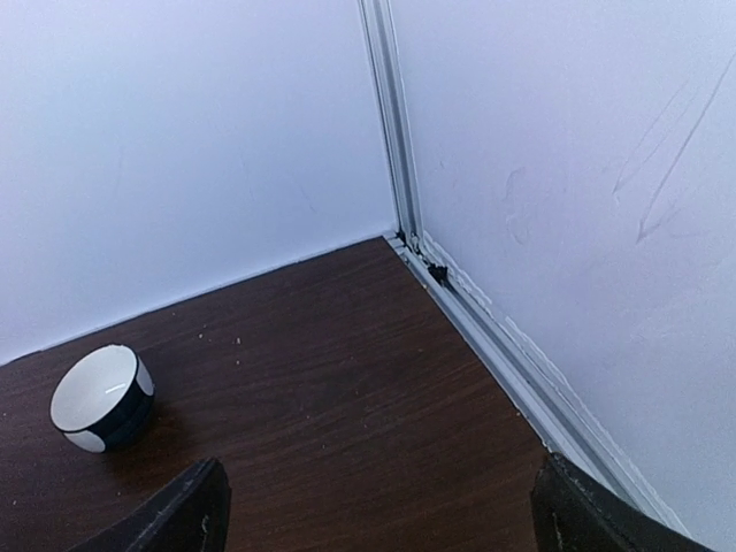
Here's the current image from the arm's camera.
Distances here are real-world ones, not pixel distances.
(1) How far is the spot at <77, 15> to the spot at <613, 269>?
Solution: 63.1 cm
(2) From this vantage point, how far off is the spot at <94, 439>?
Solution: 25.7 cm
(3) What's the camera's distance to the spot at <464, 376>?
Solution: 32.6 cm
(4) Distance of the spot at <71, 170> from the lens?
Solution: 40.4 cm
